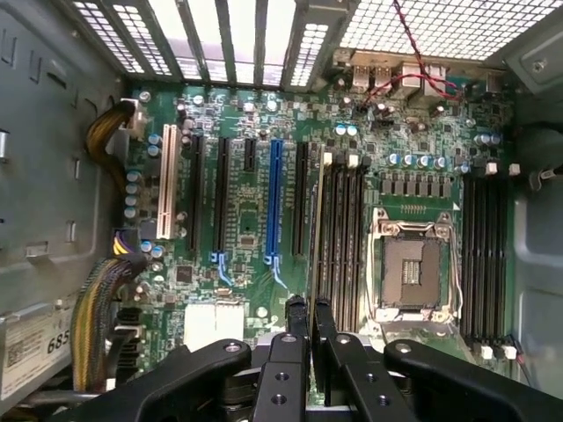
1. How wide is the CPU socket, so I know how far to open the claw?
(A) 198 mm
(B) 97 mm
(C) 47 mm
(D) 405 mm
C
